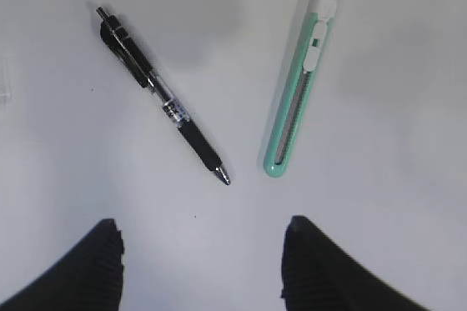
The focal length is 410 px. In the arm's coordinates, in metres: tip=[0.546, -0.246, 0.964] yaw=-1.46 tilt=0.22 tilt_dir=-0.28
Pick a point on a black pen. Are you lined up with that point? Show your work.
Black pen: pixel (114, 36)
Spot straight below the gripper: (175, 127)
Error right in the image ~ -0.038 m
Error up in the image ~ 0.060 m
Image right, in the arm's axes = (cos(yaw), sin(yaw)) = (cos(-1.46), sin(-1.46)) = (0.111, -0.994)
Image up, in the arm's axes = (-sin(yaw), cos(yaw)) = (0.994, 0.111)
Move = error right * image right + error up * image up = -0.038 * (0.111, -0.994) + 0.060 * (0.994, 0.111) = (0.055, 0.044) m
Target = tip + move = (0.546, -0.246) + (0.055, 0.044) = (0.601, -0.202) m
Length of the move = sqrt(0.055**2 + 0.044**2) = 0.070 m
Lined up (within 0.02 m)? 0.070 >= 0.02, so no
